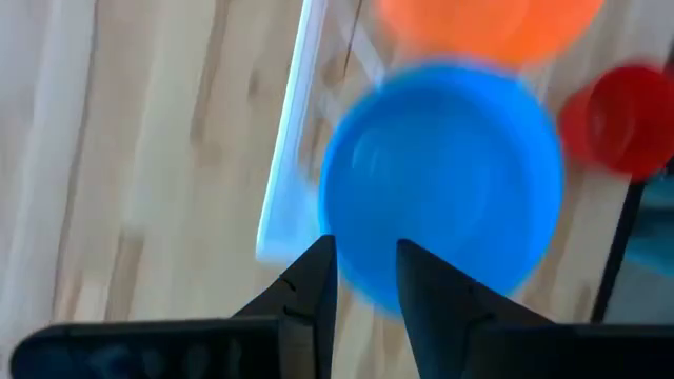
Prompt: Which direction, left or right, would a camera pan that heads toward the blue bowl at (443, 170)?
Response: right

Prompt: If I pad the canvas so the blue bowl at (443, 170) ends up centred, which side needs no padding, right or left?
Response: left

